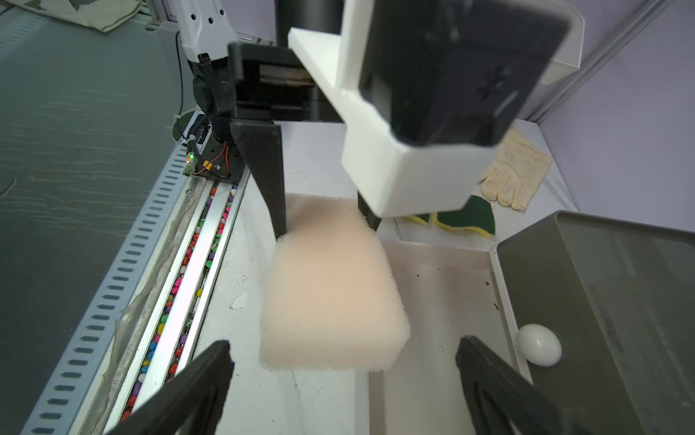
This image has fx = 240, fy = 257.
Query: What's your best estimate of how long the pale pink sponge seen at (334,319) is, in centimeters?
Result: approximately 9.8 cm
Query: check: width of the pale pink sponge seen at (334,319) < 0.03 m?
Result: nope
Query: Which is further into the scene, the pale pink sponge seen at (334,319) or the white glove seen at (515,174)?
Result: the white glove
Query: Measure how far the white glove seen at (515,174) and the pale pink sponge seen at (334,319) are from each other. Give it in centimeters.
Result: approximately 61.0 cm
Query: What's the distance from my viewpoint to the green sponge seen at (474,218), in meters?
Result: approximately 0.452 m
